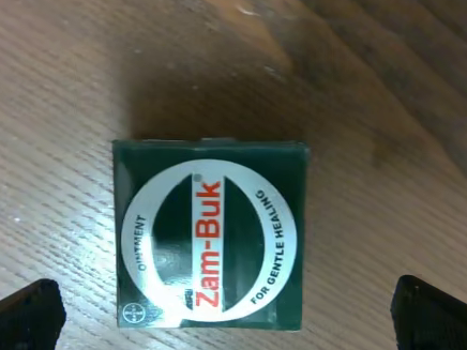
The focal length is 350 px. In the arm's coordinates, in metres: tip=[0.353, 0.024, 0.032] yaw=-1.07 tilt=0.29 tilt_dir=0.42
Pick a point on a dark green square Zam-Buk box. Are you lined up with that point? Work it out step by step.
Dark green square Zam-Buk box: at (210, 193)
Spot straight below the gripper: (214, 267)
Error right in the image ≈ -0.001 m
Error up in the image ≈ 0.025 m
Image right, in the arm's axes = (cos(yaw), sin(yaw)) = (cos(-1.07), sin(-1.07)) = (0.480, -0.877)
Image up, in the arm's axes = (-sin(yaw), cos(yaw)) = (0.877, 0.480)
Move = error right · image right + error up · image up = -0.001 · (0.480, -0.877) + 0.025 · (0.877, 0.480) = (0.021, 0.013) m
Goal = tip + move = (0.353, 0.024) + (0.021, 0.013) = (0.374, 0.037) m
Distance to move = √(0.021² + 0.013²) = 0.025 m
Lined up (within 0.02 m)? 0.025 ≥ 0.02, so no
